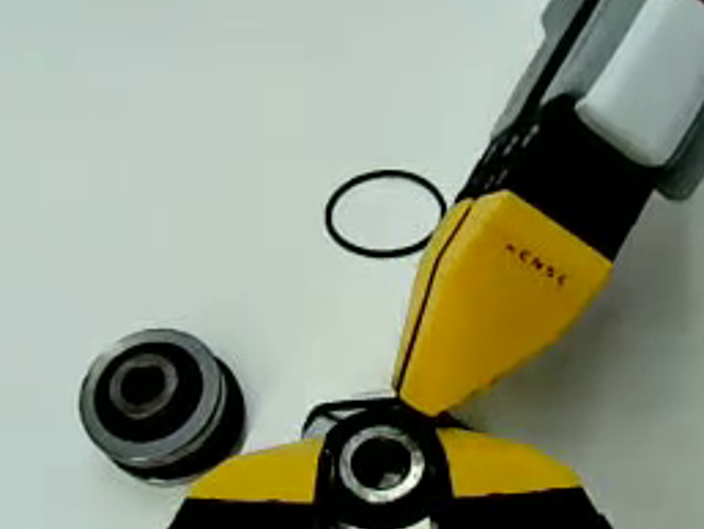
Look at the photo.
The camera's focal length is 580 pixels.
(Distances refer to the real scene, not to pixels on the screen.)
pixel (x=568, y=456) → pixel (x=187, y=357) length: 105 millimeters
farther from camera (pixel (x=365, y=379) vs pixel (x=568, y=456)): pixel (x=365, y=379)
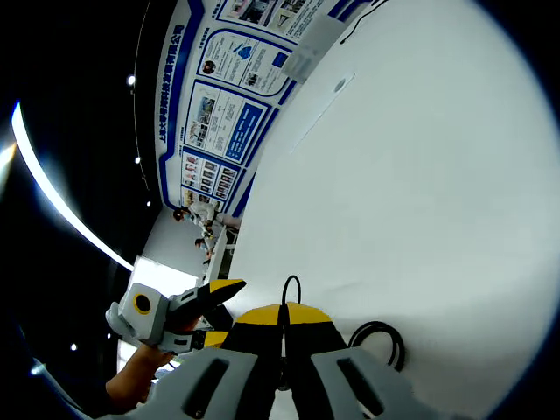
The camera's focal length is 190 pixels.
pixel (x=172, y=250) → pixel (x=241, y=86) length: 3717 millimeters
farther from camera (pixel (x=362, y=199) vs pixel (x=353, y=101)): pixel (x=353, y=101)
